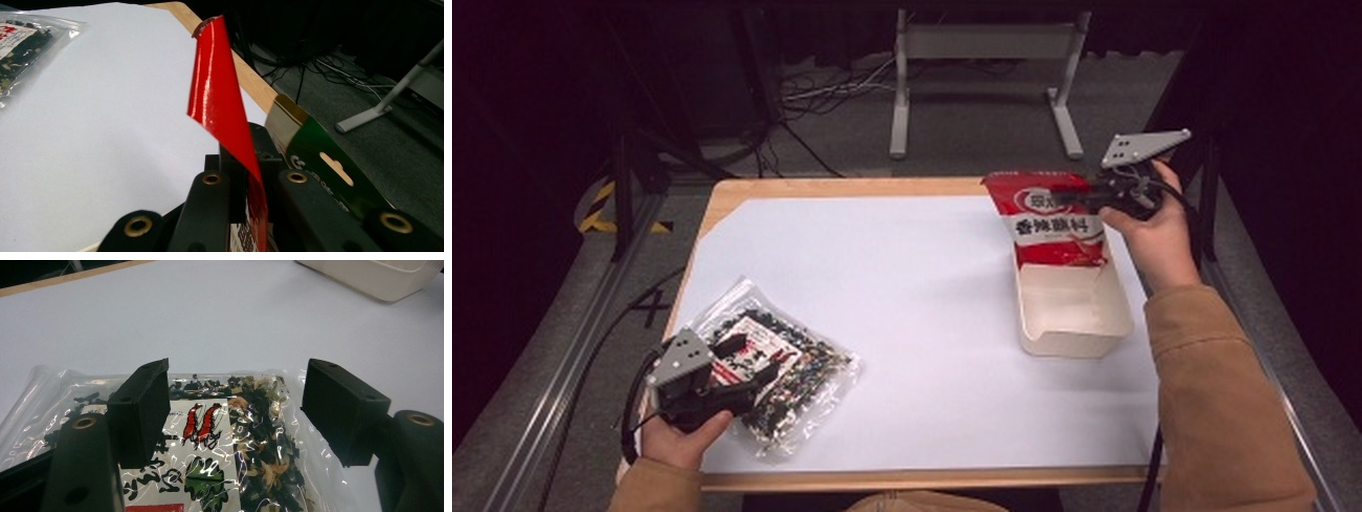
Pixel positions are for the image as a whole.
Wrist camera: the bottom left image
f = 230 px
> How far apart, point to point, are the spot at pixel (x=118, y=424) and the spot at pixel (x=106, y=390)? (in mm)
That's roughly 154 mm.
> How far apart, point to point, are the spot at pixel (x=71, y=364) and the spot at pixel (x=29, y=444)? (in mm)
That's roughly 99 mm.
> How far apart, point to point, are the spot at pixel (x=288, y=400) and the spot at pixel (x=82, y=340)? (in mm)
That's roughly 244 mm.
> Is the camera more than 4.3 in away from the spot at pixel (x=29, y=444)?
Yes
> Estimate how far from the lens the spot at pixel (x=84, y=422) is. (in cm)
I'd estimate 7.4 cm.
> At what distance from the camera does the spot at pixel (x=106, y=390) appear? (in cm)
It's 21.1 cm away.
